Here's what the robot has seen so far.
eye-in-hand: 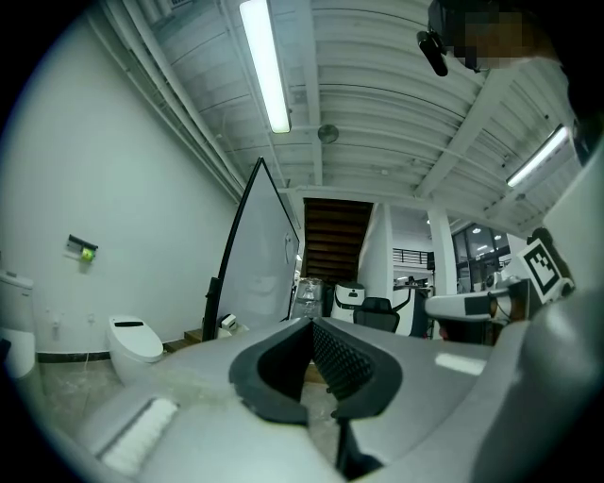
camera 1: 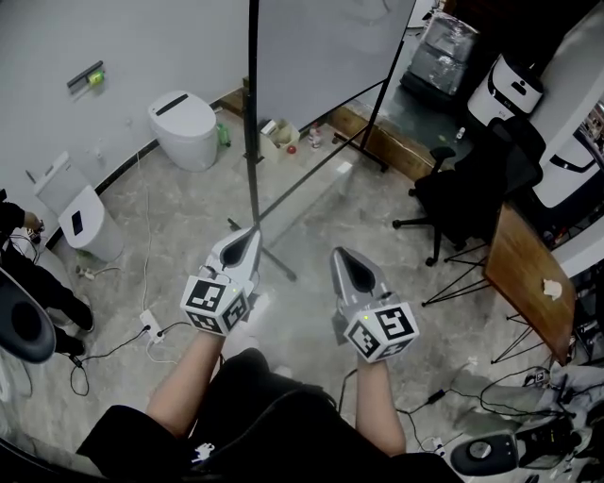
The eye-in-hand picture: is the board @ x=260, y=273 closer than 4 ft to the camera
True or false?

true

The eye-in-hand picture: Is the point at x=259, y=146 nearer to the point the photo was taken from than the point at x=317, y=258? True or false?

true

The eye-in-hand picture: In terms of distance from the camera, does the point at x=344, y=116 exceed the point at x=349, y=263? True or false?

false

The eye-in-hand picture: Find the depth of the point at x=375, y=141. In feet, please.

4.5 ft

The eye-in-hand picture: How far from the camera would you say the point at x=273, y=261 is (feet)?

3.0 ft

